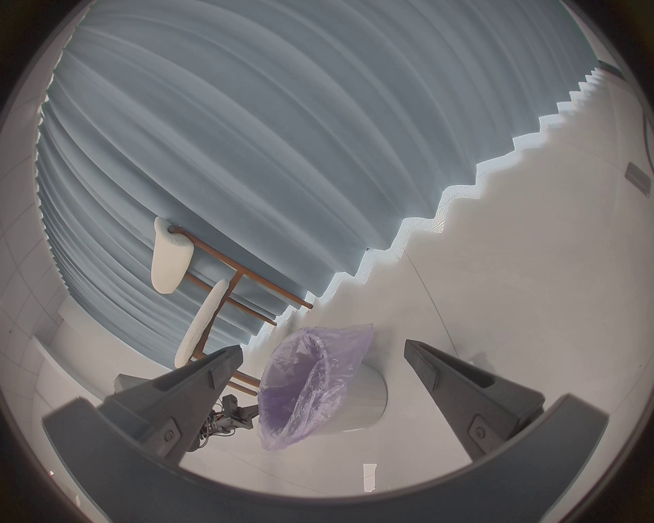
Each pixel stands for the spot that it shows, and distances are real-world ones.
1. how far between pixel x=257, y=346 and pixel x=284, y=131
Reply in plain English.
It comes to 1203mm.
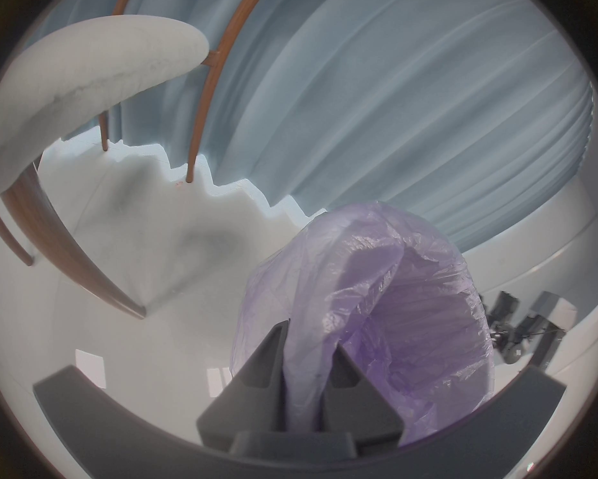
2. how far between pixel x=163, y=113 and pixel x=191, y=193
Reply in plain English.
It comes to 266mm.
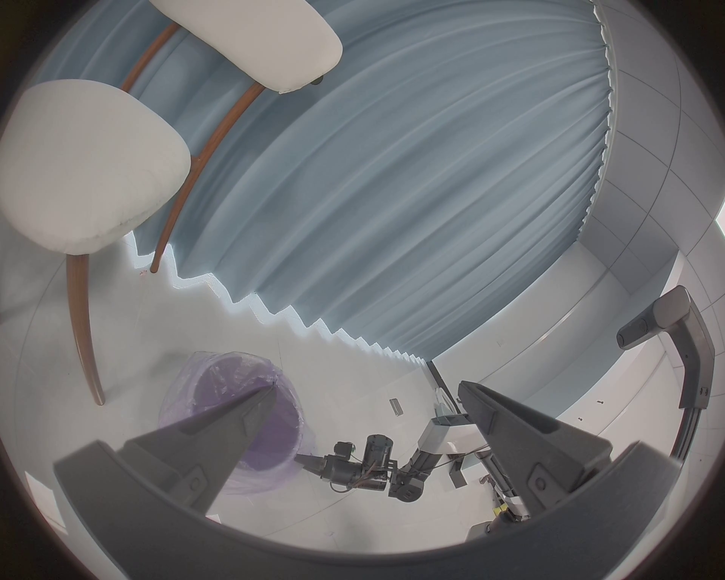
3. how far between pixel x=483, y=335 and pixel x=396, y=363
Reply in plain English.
It comes to 1407mm.
